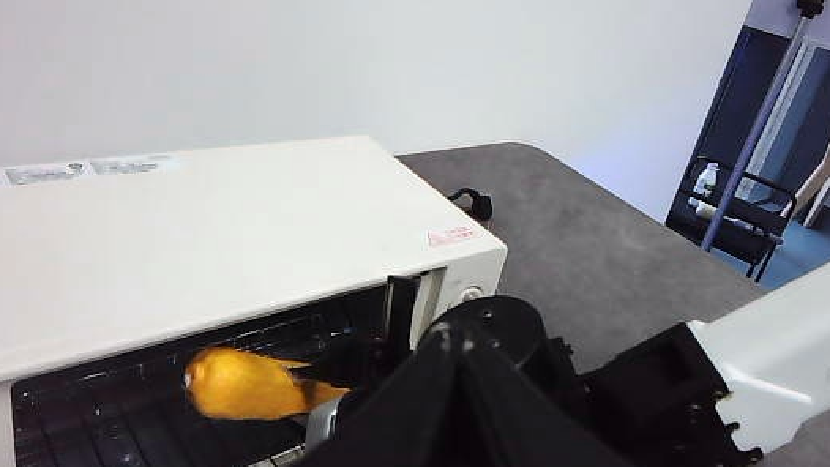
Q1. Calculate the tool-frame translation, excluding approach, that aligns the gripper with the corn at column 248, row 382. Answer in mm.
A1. 122 left and 173 down

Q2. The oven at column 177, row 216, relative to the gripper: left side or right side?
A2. left

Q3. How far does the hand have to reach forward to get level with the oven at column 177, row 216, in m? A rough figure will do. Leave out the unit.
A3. 0.34

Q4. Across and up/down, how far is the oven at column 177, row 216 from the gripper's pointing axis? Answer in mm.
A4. 190 left and 108 down

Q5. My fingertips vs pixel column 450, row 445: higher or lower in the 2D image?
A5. higher

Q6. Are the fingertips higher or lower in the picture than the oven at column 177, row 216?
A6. lower

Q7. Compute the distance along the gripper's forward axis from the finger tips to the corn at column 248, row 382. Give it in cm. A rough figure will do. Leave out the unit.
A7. 25

